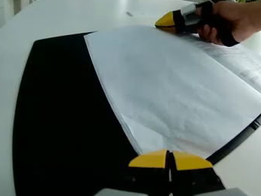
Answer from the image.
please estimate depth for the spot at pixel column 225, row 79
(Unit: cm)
Roughly 19.9 cm from the viewpoint.

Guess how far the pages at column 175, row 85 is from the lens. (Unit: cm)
Roughly 19.1 cm.

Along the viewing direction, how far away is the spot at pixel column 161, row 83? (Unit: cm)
I'd estimate 19.3 cm.

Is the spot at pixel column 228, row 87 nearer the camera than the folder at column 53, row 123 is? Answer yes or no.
No.

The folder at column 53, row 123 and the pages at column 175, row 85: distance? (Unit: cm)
14.5 cm

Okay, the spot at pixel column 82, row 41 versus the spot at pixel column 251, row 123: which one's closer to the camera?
Looks like the spot at pixel column 251, row 123.

